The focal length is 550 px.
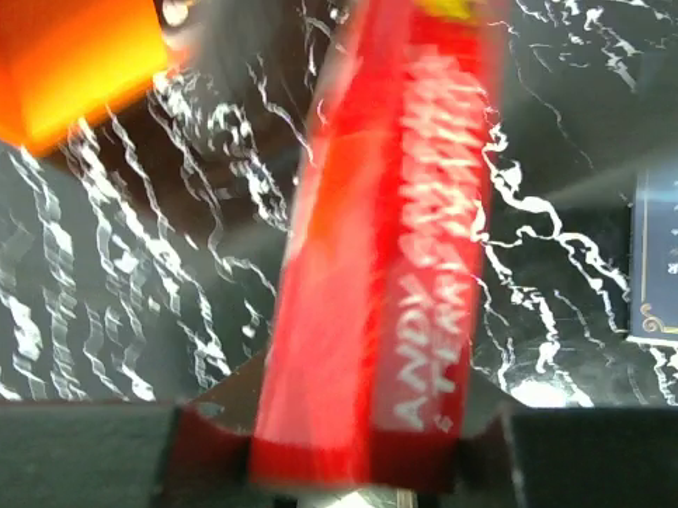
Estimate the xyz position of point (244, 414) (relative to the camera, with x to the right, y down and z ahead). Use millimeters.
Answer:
(-13, 22, 75)

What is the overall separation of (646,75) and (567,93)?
59 mm

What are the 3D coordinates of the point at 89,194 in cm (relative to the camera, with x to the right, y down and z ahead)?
(-22.5, -5.4, 50.4)

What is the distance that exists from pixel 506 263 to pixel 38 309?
392 millimetres

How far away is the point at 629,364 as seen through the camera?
347 mm

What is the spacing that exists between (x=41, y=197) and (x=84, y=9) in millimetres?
198

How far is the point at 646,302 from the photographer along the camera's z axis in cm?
33.9

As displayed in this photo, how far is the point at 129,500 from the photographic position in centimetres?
3.3

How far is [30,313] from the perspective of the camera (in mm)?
484

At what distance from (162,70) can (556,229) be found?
0.382m

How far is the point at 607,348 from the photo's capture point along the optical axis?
35.3cm

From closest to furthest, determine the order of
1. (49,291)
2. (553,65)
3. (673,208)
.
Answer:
1. (673,208)
2. (553,65)
3. (49,291)

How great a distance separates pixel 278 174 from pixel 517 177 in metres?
0.192

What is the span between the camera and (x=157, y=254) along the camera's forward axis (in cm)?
46.7

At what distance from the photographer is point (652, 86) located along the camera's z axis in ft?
1.287

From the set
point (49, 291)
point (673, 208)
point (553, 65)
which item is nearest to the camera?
point (673, 208)

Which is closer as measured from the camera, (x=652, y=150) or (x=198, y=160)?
(x=652, y=150)

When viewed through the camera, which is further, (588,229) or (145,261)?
(145,261)

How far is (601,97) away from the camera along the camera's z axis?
401mm

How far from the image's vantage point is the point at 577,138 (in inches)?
15.64

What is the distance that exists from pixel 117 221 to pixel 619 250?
1.336ft

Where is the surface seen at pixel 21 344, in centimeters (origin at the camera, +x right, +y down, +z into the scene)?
(-26.8, 7.6, 47.8)
